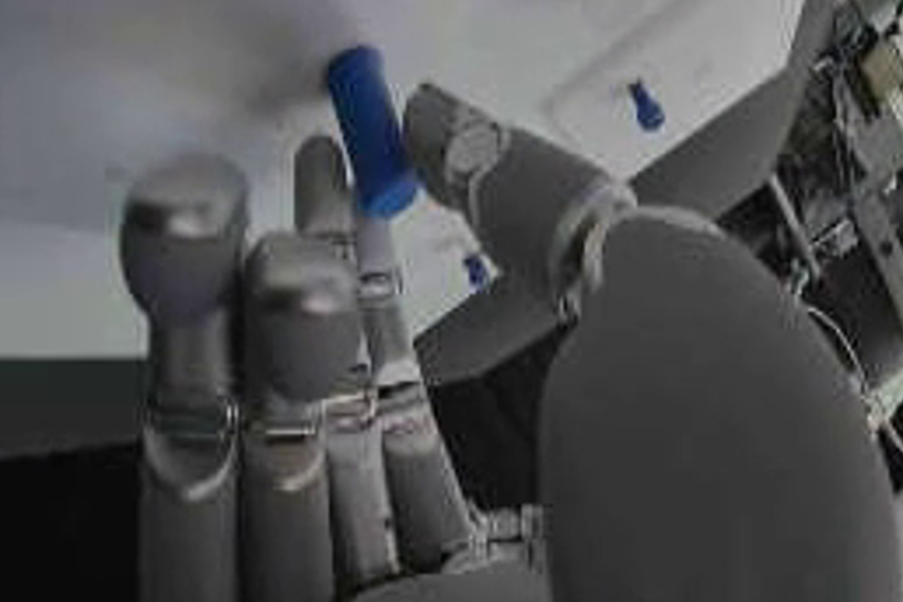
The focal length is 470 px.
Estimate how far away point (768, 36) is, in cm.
24.9
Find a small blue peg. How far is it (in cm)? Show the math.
Location: (372, 131)
Endpoints: (348, 49), (394, 214)
Size in pixels = sqrt((394 - 348)^2 + (214 - 49)^2) = 171 px
Physical size ≈ 4.3 cm
Distance = focal length * physical size / size in pixels = 470 * 4.3 / 171 = 11.8 cm
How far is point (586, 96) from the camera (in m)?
0.213
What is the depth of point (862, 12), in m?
0.972
